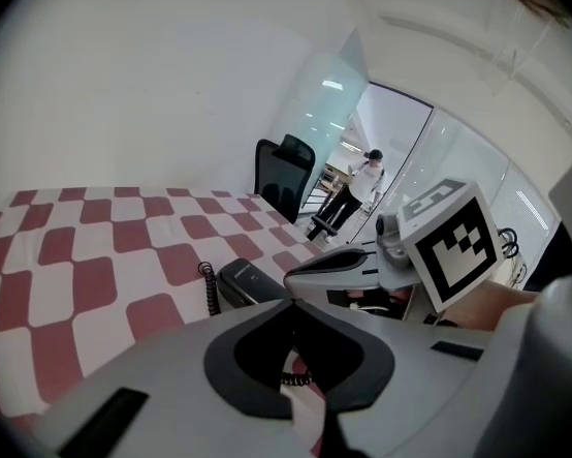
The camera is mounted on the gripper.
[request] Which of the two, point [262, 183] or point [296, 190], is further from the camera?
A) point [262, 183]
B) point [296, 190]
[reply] B
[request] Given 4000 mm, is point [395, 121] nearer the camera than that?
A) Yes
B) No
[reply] A
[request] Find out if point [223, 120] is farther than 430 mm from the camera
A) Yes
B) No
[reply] A
